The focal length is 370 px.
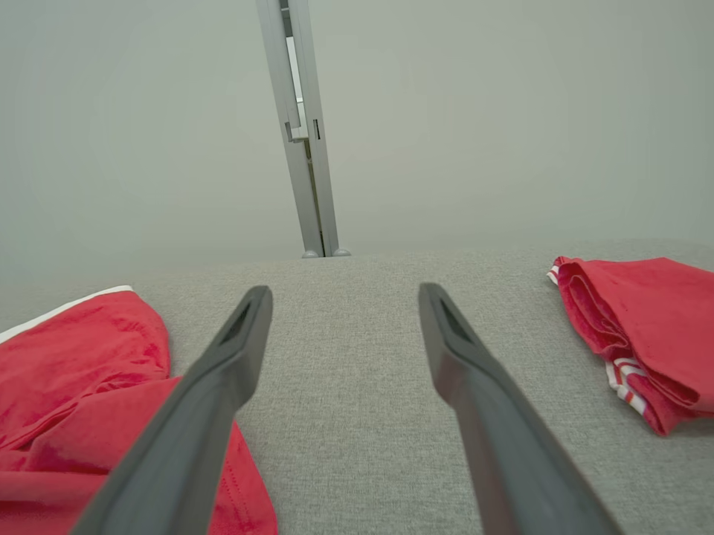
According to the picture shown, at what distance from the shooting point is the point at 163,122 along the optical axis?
0.673 metres

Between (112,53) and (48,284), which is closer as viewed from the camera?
(48,284)

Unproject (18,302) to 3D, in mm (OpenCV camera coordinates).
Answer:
(-440, 46, 437)

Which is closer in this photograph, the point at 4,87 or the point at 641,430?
the point at 641,430

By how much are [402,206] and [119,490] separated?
705 mm

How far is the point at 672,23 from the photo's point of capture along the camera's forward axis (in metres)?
0.558

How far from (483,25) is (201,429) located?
693 mm

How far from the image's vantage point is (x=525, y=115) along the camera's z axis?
0.635 meters

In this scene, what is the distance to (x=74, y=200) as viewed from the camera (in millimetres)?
764

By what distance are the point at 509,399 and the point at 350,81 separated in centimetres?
65.4

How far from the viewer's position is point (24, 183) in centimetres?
75.2

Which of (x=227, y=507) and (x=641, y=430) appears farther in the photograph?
(x=641, y=430)

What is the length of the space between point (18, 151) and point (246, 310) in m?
0.967

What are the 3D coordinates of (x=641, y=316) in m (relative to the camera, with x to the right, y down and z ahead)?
(0.195, 0.034, 0.260)

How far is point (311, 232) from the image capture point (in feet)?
2.532

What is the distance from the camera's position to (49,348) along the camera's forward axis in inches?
11.13

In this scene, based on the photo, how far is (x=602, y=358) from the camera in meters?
0.268

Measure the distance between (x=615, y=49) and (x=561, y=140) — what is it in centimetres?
15.0

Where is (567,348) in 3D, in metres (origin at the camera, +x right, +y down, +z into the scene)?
(0.154, 0.060, 0.278)

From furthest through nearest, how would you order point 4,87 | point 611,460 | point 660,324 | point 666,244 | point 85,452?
point 4,87, point 666,244, point 660,324, point 611,460, point 85,452

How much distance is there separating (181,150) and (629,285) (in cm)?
72.8

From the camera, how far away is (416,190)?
711mm

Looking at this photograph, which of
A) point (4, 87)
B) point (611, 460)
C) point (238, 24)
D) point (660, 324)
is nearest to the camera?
point (611, 460)
